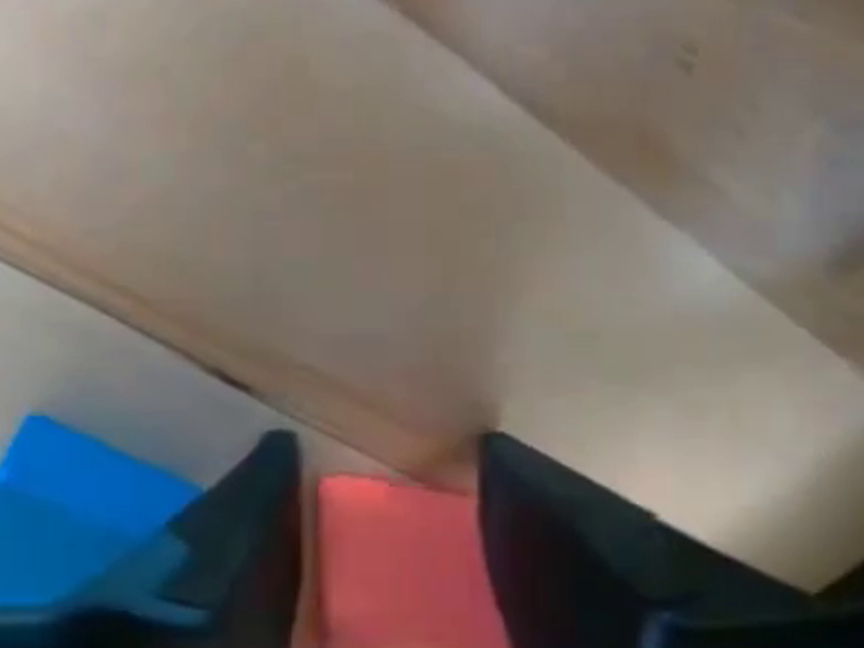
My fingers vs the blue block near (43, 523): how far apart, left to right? left by 5.1 cm
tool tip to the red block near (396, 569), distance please 1.6 cm
